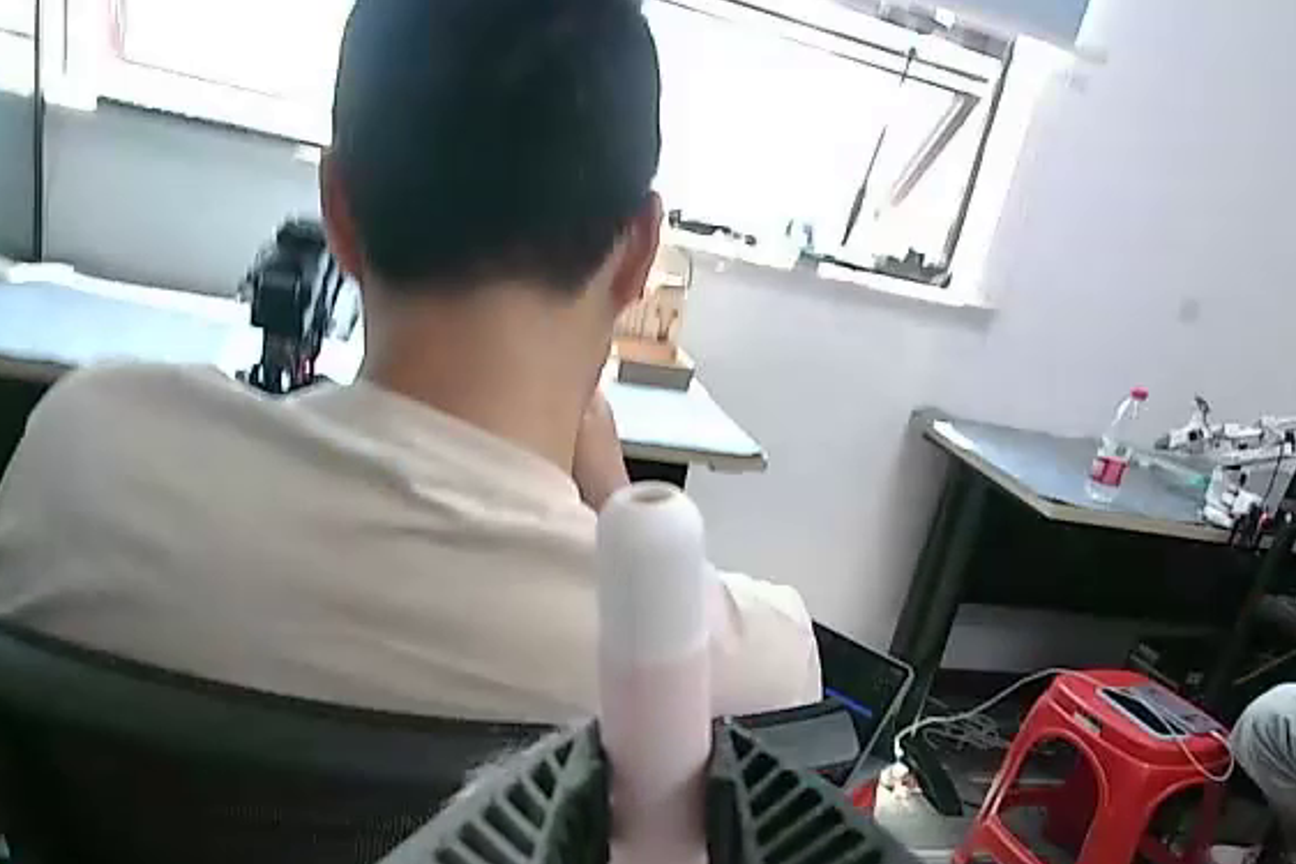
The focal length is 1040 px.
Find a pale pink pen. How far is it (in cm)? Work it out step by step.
Location: (669, 766)
Endpoints: (611, 793), (703, 791)
Size in pixels = √((703 - 611)² + (793 - 791)²) = 92 px
Actual size ≈ 1.1 cm
Depth = focal length × actual size / size in pixels = 1040 × 1.1 / 92 = 12.4 cm
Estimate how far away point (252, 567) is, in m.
0.464
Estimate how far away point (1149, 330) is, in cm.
238.4
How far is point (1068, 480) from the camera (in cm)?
202.3
